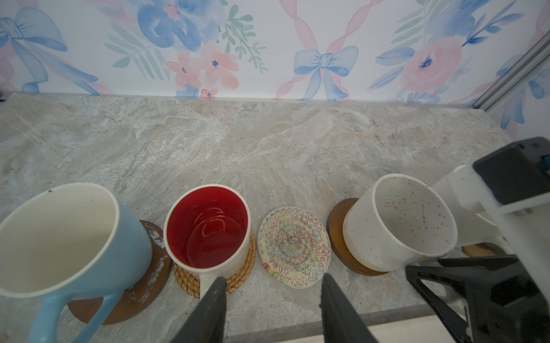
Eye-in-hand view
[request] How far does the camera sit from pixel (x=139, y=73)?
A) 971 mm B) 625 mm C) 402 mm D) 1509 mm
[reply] C) 402 mm
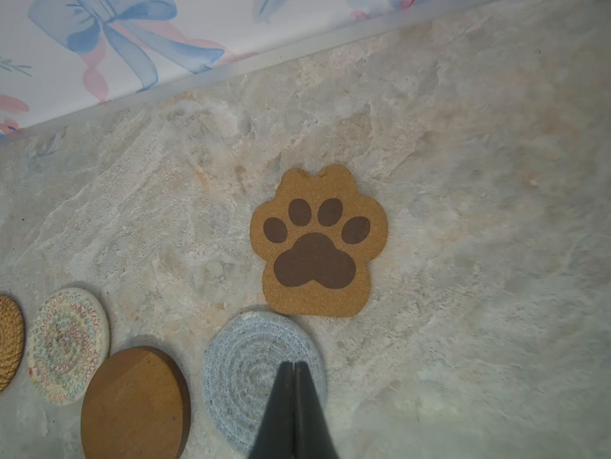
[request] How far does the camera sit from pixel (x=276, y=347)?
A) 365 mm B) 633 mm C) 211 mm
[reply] C) 211 mm
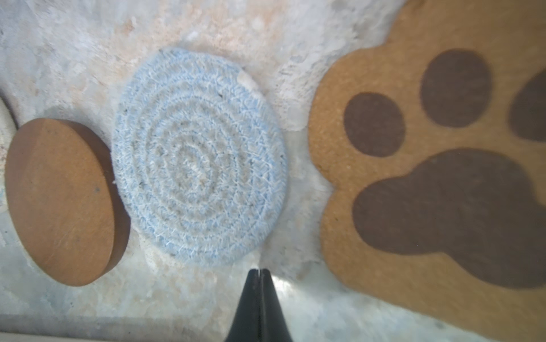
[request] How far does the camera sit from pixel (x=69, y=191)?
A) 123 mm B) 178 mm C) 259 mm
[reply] A) 123 mm
